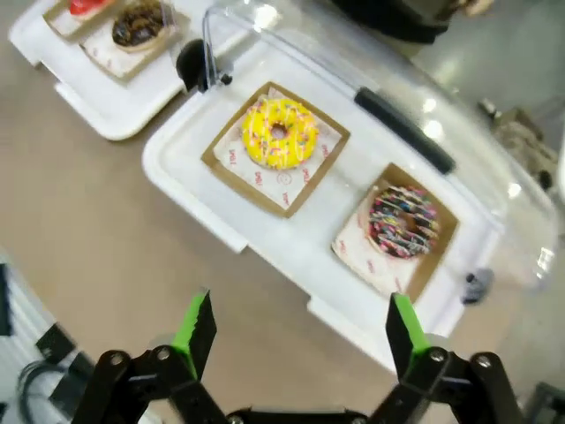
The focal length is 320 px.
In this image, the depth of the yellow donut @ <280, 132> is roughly 39.5cm.
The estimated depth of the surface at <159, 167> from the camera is 36.7cm.
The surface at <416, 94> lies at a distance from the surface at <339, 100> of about 20.5cm.
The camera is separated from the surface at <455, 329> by 39.2cm.
